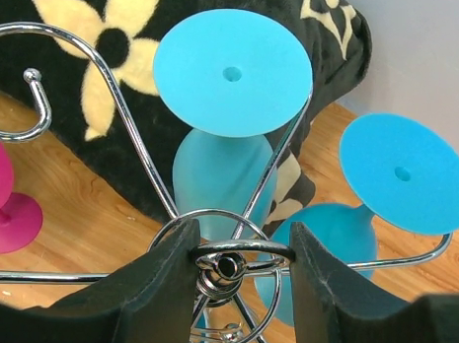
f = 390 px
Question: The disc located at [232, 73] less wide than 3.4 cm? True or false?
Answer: False.

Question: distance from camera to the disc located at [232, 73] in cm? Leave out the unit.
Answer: 19.1

